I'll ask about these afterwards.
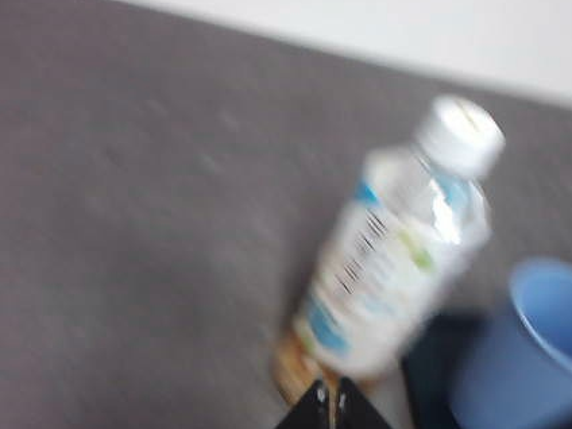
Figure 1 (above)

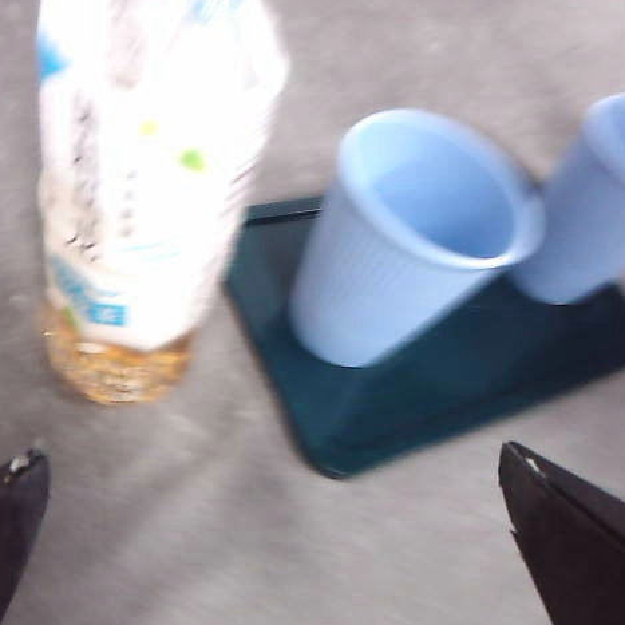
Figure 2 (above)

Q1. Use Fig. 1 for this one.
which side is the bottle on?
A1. right

